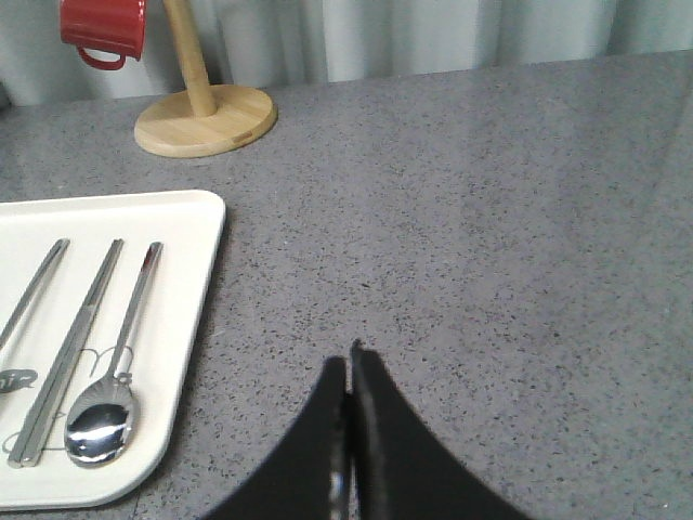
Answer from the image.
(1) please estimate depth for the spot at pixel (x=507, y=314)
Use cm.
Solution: 34.3 cm
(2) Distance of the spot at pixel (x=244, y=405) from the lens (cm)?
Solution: 30.6 cm
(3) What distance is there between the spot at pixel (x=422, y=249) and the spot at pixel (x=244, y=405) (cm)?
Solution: 17.2 cm
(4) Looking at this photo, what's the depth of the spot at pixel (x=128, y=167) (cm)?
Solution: 51.9 cm
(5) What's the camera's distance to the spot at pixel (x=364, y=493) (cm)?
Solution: 8.6 cm
